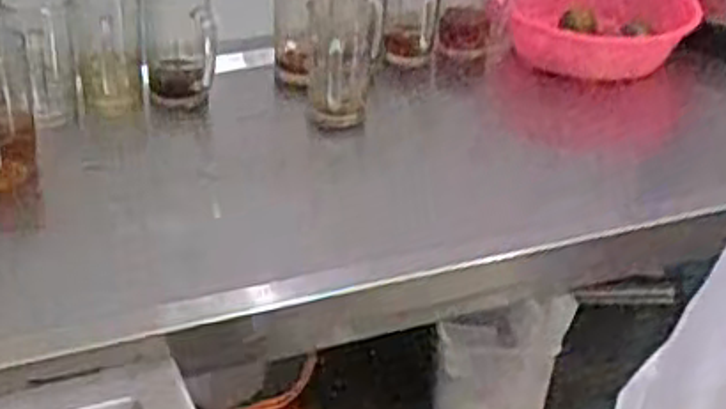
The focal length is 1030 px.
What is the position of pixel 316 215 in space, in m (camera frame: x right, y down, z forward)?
(-0.066, 0.015, 1.440)

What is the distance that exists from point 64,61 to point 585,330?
2.278 ft

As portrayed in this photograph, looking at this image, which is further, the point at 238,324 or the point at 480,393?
the point at 480,393

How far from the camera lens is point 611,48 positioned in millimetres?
1423

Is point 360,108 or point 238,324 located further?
point 360,108

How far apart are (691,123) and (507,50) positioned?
0.294 meters

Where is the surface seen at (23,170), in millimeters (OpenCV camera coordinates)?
(-374, -37, 1114)

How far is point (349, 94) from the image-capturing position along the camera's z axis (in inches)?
49.44

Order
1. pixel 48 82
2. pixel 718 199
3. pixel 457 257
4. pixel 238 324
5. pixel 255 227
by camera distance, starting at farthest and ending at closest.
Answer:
1. pixel 255 227
2. pixel 48 82
3. pixel 718 199
4. pixel 457 257
5. pixel 238 324

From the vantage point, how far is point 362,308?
1.008 metres

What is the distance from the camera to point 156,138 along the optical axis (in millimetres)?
1284

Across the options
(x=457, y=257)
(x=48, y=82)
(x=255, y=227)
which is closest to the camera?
(x=457, y=257)

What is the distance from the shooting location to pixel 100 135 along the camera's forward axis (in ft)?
4.006

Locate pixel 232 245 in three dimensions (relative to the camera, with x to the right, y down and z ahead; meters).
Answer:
(-0.176, 0.055, 1.386)

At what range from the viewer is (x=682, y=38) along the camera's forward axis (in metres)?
1.470

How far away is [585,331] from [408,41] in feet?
1.457

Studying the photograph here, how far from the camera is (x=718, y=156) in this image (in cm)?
154.9

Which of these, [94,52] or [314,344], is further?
[94,52]

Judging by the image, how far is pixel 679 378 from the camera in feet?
1.192

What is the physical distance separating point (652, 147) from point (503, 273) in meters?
0.549

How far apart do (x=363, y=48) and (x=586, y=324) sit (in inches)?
16.85

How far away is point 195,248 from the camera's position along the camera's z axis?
133.5 centimetres

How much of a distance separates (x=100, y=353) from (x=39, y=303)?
359 mm
